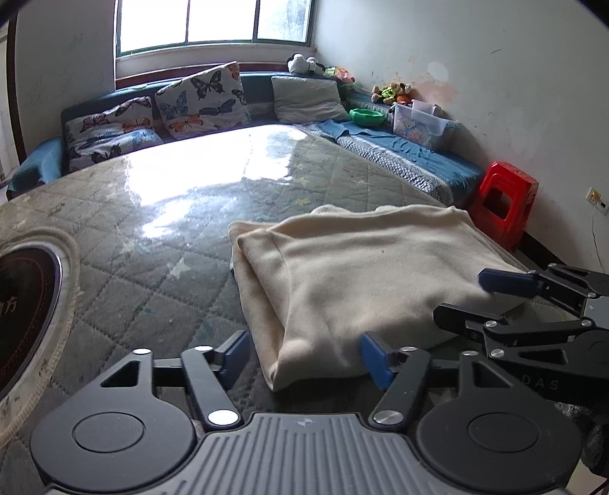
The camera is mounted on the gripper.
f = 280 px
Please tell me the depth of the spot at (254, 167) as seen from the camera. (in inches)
16 in.
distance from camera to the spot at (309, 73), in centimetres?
I'd say 200 cm.
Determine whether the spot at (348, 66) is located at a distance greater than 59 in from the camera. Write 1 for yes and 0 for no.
1
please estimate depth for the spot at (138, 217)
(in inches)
11 in, roughly.
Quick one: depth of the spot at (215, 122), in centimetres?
Depth: 165 cm.
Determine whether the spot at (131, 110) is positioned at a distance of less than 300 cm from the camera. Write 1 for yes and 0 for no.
1
